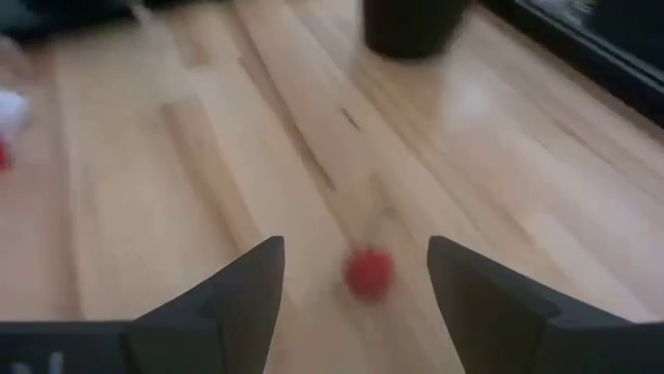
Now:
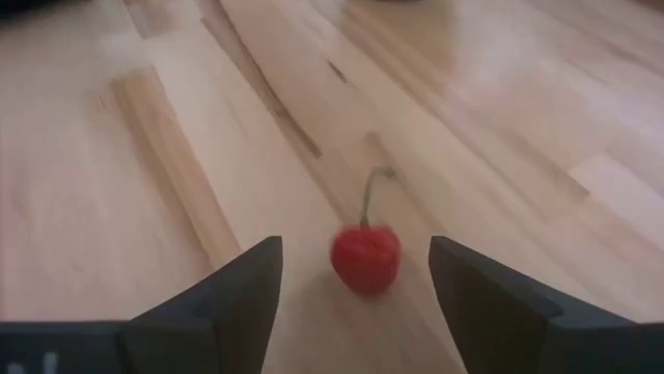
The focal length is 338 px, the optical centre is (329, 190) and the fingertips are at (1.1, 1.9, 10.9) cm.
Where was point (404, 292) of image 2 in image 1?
[398, 303]
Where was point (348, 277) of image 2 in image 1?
[354, 289]
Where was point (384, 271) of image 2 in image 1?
[385, 285]
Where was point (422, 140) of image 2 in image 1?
[415, 185]
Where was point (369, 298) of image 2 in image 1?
[371, 307]
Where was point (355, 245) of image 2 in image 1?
[361, 262]
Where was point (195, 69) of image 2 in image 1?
[234, 103]
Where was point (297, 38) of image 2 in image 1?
[318, 85]
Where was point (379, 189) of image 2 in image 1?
[380, 221]
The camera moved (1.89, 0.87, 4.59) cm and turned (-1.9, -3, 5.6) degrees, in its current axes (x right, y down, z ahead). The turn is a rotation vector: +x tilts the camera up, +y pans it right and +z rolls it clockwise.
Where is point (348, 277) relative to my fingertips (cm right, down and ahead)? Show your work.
Same point in image 1: (354, 289)
Lens distortion: small
Corrected for the turn = (354, 289) rotated by (1.9, 3, -5.6) degrees = (381, 274)
Parallax in x = 381 - 348 = 33 px
Pixels from centre = 381 - 329 = 52 px
Depth = (focal length * move right - pixels from centre * move ahead) / parallax = (338 * 1.89 - 52 * 4.59) / 33 = (638.82 - 238.68) / 33 = 400.14 / 33 = 12.1 cm
Right of the camera = (x - centre x) * depth / focal length = (348 - 329) * 12.1 / 338 = 0.7 cm
Down from the camera = (y - centre y) * depth / focal length = (277 - 190) * 12.1 / 338 = 3.1 cm
From the fingertips = (right, down, depth) - fingertips = (0.7, 3.1, 12.1) - (1.1, 1.9, 10.9) = (-0.4, 1.2, 1.2) cm
Between the fingers? maybe
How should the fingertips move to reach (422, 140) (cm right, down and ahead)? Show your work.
Same point in image 1: (415, 185)
Lens distortion: small
Corrected for the turn = (415, 185) rotated by (1.9, 3, -5.6) degrees = (433, 164)
Parallax in y = 164 - 140 = 24 px
Pixels from centre = 164 - 190 = -26 px
Depth = (focal length * move down - pixels from centre * move ahead) / parallax = (338 * 0.87 - (-26) * 4.59) / 24 = (294.06 - (-119.34)) / 24 = 413.4 / 24 = 17.2 cm
Right of the camera = (x - centre x) * depth / focal length = (422 - 329) * 17.2 / 338 = 4.7 cm
Down from the camera = (y - centre y) * depth / focal length = (140 - 190) * 17.2 / 338 = -2.5 cm
From the fingertips = (right, down, depth) - fingertips = (4.7, -2.5, 17.2) - (1.1, 1.9, 10.9) = (3.6, -4.4, 6.3) cm
Between the fingers? no
